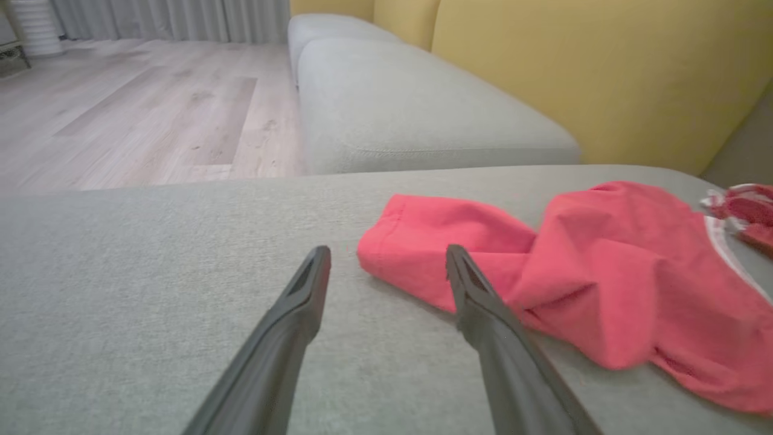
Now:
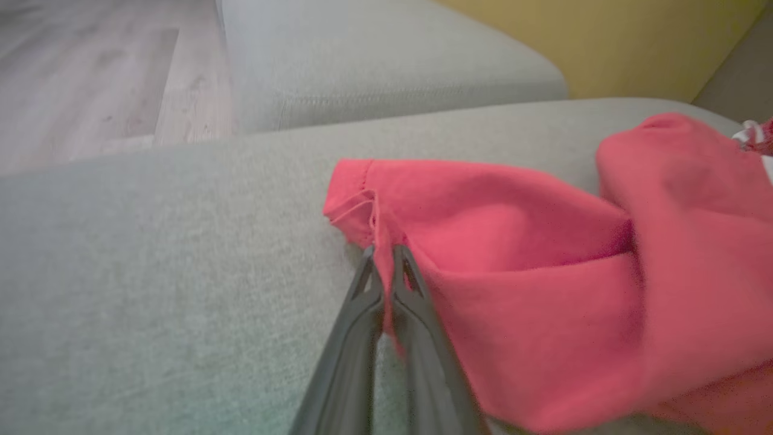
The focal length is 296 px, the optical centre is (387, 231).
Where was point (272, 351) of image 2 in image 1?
[350, 283]
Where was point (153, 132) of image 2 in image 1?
[231, 161]
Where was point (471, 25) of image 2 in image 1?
[501, 97]
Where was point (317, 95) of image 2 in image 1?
[373, 148]
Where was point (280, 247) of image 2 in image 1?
[354, 238]
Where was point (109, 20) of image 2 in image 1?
[201, 67]
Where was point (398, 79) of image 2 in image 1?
[434, 140]
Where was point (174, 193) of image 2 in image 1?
[292, 205]
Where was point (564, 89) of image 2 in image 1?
[578, 154]
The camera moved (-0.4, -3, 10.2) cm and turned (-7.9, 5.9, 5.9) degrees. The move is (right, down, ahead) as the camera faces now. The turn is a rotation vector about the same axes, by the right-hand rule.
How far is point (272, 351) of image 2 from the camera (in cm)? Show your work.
Same point in image 1: (350, 283)
Lens distortion: small
Corrected for the turn = (350, 283) rotated by (7.9, -5.9, -5.9) degrees = (323, 247)
Shift in y = 247 - 351 = -104 px
Pixels from centre = 247 - 231 = 16 px
Depth = (focal length * move down - pixels from centre * move ahead) / shift = (296 * (-3) - 16 * 10.2) / (-104) = (-888 - 163.2) / (-104) = -1051.2 / (-104) = 10.1 cm
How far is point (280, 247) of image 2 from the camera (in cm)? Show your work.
Same point in image 1: (354, 238)
Lens distortion: small
Corrected for the turn = (354, 238) rotated by (7.9, -5.9, -5.9) degrees = (321, 202)
Shift in y = 202 - 247 = -45 px
Pixels from centre = 202 - 231 = -29 px
Depth = (focal length * move down - pixels from centre * move ahead) / shift = (296 * (-3) - (-29) * 10.2) / (-45) = (-888 - (-295.8)) / (-45) = -592.2 / (-45) = 13.2 cm
